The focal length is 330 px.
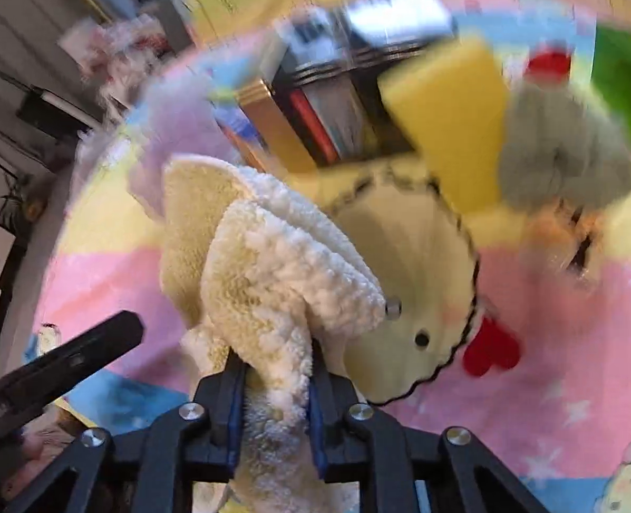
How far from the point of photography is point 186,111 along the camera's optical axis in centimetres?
22.1

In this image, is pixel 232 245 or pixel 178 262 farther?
pixel 178 262

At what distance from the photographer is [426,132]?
143 mm

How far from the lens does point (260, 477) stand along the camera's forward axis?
0.079 m

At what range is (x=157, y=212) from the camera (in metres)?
0.259

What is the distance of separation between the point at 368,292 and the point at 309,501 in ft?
0.242

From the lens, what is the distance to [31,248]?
141.5 centimetres

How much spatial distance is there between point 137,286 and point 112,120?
0.636m

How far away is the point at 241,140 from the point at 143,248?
0.145m

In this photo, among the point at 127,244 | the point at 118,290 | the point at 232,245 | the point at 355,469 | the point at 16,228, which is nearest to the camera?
the point at 355,469

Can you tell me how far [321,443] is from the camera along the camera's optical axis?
2.64 inches

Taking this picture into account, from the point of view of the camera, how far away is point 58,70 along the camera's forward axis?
0.932 m

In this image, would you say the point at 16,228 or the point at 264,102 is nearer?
the point at 264,102

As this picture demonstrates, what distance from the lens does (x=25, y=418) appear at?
6.6cm

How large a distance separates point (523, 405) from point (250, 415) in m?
0.126

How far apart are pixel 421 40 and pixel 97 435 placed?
20.5cm

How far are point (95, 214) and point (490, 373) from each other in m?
0.438

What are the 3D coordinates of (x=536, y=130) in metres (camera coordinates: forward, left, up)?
(0.111, -0.100, 0.056)

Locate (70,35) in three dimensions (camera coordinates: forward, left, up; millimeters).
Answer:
(654, 779, 763)

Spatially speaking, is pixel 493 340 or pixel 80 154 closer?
pixel 493 340

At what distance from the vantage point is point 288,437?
82mm

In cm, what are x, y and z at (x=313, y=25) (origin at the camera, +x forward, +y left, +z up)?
(18.9, -0.4, 16.5)

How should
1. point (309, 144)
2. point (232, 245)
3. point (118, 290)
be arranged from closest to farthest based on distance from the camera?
point (232, 245) < point (309, 144) < point (118, 290)
